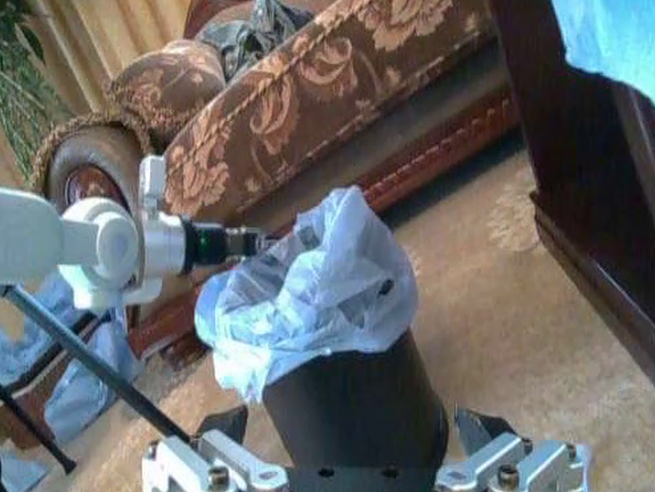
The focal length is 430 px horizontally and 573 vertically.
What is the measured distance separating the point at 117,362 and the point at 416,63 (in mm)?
1256

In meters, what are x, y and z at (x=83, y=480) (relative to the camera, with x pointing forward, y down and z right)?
(1.150, 0.481, -0.669)

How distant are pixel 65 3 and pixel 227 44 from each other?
1419 millimetres

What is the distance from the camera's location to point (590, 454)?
1.527 feet

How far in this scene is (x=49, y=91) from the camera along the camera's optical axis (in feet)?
6.778

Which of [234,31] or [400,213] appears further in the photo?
[234,31]

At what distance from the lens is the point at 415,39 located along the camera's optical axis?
3.239ft

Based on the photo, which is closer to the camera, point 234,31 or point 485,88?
point 485,88

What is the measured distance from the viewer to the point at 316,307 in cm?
47.1

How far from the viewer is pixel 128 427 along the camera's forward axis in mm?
1248

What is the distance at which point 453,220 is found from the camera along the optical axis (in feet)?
3.584

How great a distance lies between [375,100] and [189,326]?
73.4 centimetres

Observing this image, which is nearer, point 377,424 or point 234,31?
point 377,424

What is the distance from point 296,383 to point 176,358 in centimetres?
96.1

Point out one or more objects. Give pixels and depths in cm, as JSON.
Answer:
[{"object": "bag", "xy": [308, 291], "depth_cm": 47.2}, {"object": "bin", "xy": [355, 403], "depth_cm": 51.7}]

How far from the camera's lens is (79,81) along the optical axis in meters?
2.595

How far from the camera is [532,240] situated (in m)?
0.841

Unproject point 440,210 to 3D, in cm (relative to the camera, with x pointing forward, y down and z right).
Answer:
(116.5, -6.9, 30.1)
